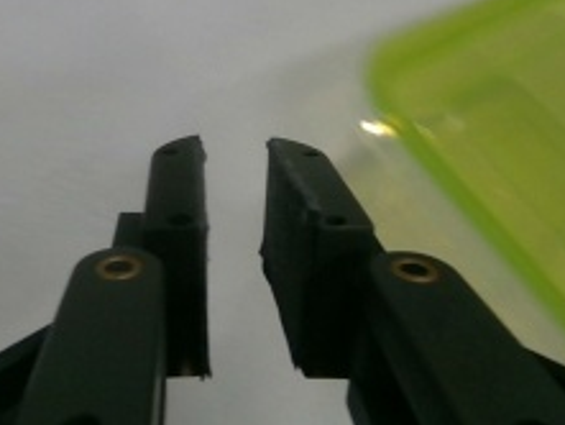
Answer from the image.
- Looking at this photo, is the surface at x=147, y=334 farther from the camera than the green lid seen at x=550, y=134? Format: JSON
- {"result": false}
